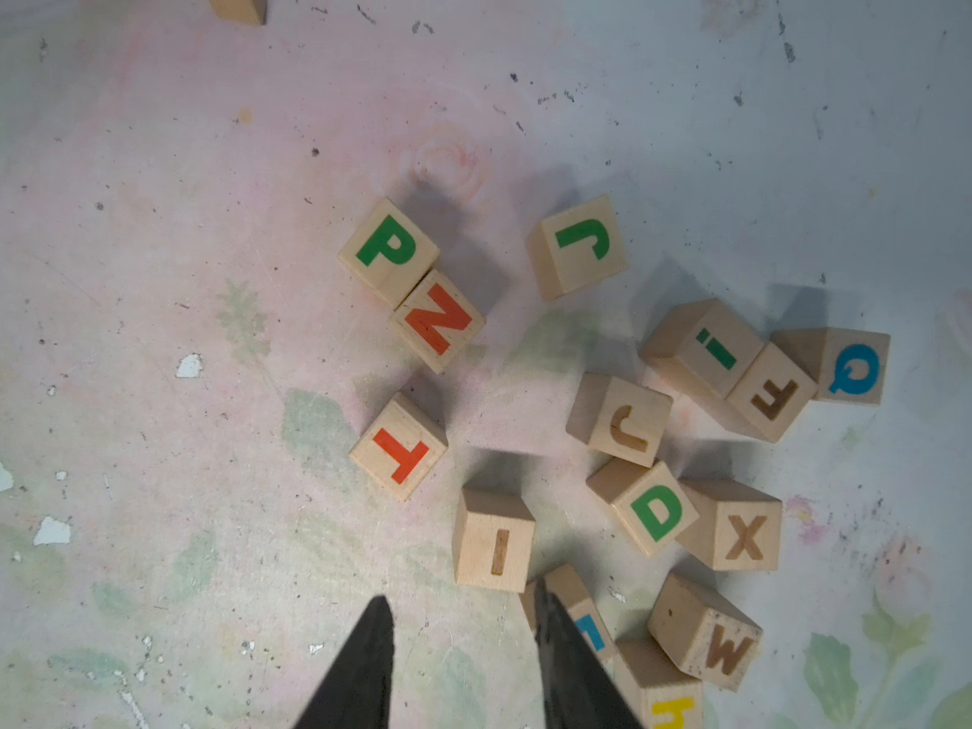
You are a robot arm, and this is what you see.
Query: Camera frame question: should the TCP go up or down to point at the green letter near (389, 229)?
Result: up
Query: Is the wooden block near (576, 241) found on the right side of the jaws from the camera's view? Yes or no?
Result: yes
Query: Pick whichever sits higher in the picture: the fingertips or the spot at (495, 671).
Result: the fingertips
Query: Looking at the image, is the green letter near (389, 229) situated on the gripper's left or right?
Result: left
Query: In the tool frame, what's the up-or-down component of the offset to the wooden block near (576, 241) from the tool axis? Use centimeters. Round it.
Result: 6 centimetres up
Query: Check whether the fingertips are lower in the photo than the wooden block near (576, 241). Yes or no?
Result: yes
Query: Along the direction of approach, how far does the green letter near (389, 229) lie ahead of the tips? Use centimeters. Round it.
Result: 10 centimetres
